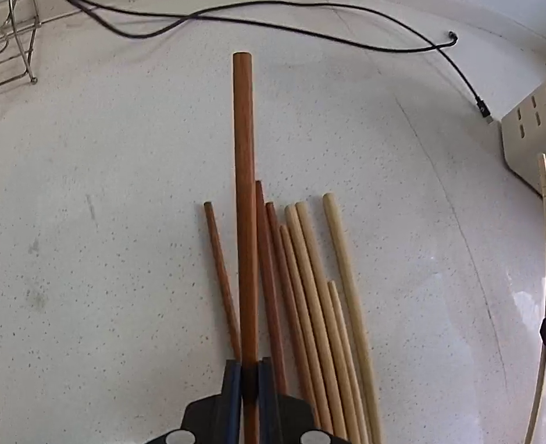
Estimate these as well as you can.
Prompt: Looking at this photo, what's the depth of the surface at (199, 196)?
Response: About 22cm

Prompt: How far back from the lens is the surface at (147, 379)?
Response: About 17cm

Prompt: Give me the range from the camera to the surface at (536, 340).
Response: About 24cm

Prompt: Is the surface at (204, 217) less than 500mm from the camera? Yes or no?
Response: Yes

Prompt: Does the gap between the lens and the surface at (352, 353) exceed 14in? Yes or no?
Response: No

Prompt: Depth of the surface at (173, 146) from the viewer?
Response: About 23cm

